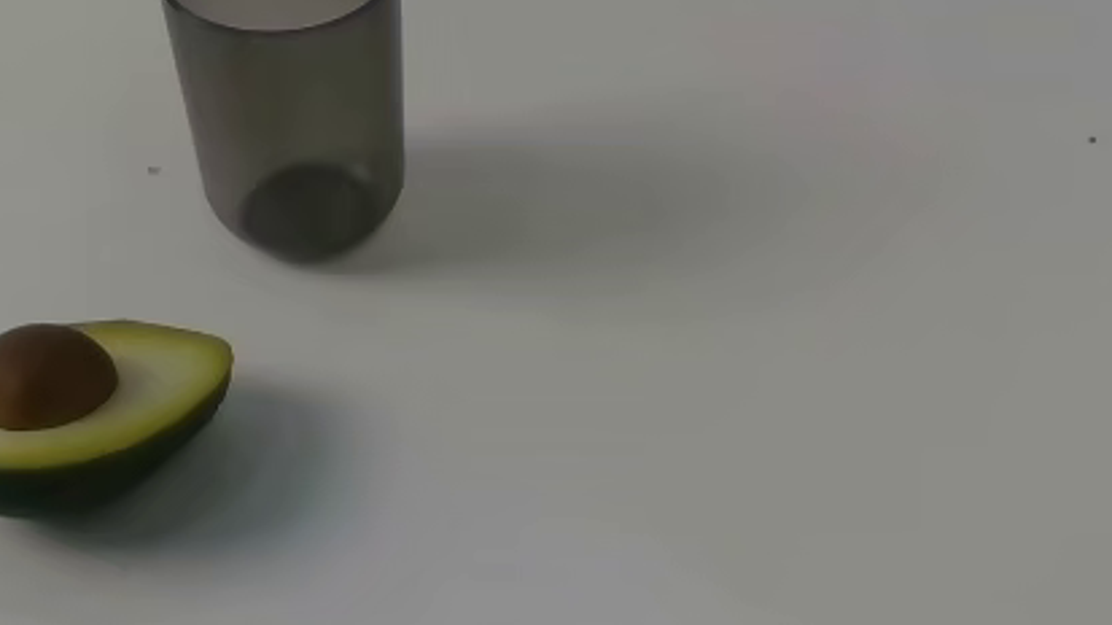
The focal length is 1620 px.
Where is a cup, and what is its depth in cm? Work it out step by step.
Position in the image: (281, 68)
Edges: (179, 79), (402, 73)
Size in pixels = √((402 − 179)² + (79 − 73)²) = 223 px
Real size ≈ 6.5 cm
Distance = focal length × real size / size in pixels = 1620 × 6.5 / 223 = 47.2 cm
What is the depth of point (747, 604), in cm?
42.6
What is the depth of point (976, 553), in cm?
43.6
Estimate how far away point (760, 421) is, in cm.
46.6
